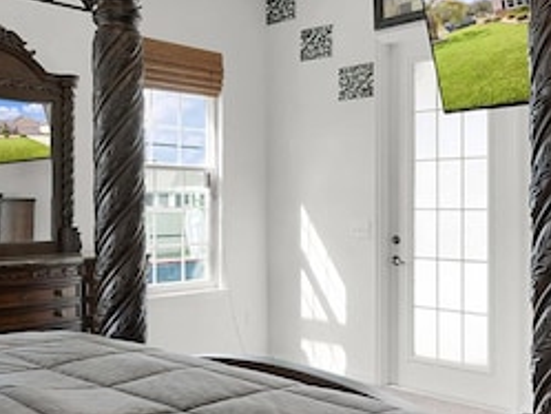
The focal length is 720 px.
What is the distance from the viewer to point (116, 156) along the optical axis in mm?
2616

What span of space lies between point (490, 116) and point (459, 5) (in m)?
0.92

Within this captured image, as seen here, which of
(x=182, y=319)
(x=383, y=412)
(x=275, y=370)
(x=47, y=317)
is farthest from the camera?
(x=182, y=319)

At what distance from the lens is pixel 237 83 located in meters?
5.39

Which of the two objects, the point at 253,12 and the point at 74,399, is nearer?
the point at 74,399

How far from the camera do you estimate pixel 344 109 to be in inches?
201

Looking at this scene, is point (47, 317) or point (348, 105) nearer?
point (47, 317)

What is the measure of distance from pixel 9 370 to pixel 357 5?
3.90 metres

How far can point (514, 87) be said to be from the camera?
371cm

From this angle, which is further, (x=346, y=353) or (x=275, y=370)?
(x=346, y=353)

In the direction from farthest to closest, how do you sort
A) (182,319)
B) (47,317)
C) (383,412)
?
(182,319)
(47,317)
(383,412)

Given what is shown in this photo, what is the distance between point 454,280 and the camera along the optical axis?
15.1 ft

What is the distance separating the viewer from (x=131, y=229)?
2.64 m

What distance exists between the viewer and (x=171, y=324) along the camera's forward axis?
4.87m

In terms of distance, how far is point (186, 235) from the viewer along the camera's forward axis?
517 centimetres

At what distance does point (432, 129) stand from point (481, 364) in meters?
1.52

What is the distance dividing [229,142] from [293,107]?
554 mm

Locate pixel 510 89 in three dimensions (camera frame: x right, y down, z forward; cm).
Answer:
(118, -59, 373)

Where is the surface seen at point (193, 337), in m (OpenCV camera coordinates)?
(-0.59, 0.92, 5.03)

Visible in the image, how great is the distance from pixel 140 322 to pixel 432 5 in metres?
2.27

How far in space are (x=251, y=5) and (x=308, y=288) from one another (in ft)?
7.17

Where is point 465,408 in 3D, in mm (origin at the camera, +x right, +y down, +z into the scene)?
(1153, 1232, 4425)

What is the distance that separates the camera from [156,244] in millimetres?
4978
